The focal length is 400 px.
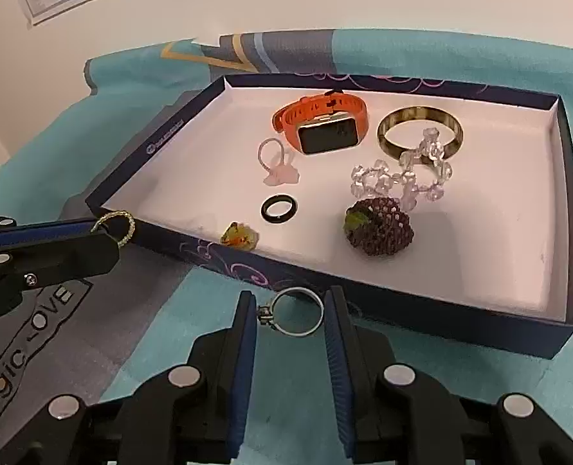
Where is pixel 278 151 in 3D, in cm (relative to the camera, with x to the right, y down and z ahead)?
(-0.6, -6.1, 29.3)

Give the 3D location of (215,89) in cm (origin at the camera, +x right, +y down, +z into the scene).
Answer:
(-6.7, -13.4, 35.0)

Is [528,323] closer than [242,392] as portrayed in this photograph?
No

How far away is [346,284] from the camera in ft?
0.548

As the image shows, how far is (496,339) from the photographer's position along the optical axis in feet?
0.482

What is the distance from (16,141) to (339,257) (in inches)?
50.26

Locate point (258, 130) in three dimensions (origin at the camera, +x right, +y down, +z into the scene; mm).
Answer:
(-23, -85, 321)

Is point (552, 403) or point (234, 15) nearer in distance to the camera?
point (552, 403)

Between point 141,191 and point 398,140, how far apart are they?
19.5 cm

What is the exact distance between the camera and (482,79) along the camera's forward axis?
0.293 meters

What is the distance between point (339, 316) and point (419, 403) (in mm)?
38

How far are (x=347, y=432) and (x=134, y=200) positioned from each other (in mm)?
253

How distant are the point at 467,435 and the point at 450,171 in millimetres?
181

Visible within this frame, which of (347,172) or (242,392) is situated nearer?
(242,392)

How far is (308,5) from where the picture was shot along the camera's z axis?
0.348 metres

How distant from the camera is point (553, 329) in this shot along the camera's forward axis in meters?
0.125

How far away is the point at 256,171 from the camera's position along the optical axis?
282mm

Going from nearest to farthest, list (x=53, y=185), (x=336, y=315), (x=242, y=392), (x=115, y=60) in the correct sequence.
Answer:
(x=242, y=392), (x=336, y=315), (x=53, y=185), (x=115, y=60)

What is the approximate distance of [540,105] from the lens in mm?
230

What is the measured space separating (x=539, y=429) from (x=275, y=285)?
0.153 meters

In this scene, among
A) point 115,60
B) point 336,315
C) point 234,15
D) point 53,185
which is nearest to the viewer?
point 336,315

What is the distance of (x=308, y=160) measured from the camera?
278mm

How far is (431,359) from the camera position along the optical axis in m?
0.161
